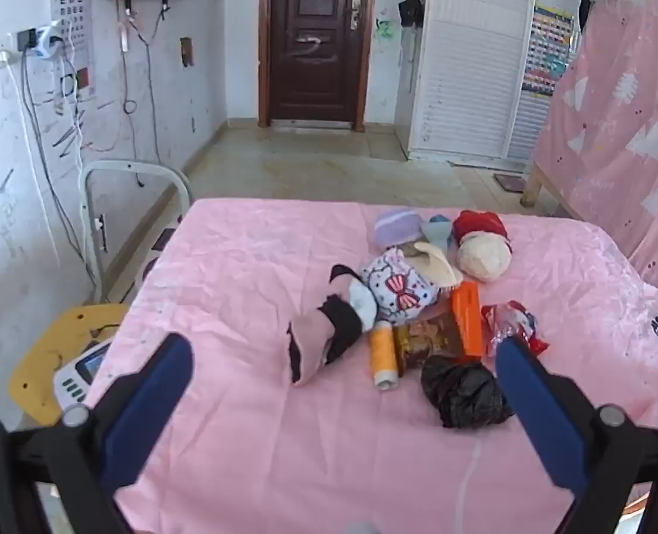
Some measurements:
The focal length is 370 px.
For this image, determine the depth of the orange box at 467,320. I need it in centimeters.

approximately 27.5 centimeters

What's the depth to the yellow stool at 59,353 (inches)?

approximately 23.3 inches

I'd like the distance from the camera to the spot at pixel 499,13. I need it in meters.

approximately 1.802 meters

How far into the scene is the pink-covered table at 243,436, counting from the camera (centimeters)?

approximately 21.4 centimeters

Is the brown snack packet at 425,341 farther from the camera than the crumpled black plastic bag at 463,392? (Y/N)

Y

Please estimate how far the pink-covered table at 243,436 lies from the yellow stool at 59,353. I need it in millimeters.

approximately 633 millimeters

